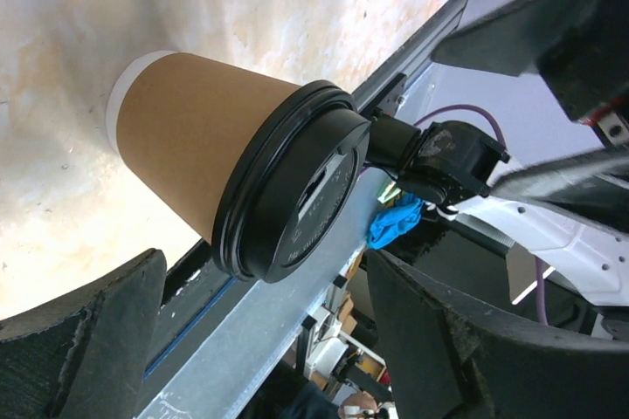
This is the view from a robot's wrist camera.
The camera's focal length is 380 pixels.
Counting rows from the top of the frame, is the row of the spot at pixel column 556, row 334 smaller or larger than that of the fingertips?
larger

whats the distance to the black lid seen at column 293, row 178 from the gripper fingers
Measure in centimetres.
4

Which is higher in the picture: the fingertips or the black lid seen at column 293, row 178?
the black lid seen at column 293, row 178

